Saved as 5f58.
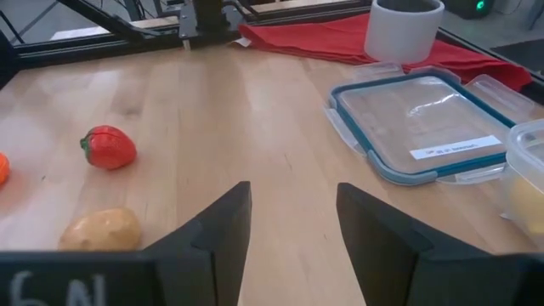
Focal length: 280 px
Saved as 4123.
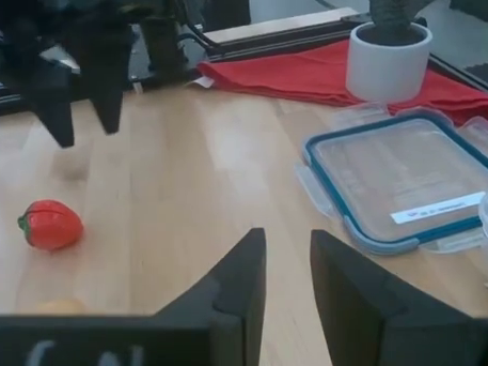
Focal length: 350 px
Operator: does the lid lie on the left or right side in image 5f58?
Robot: right
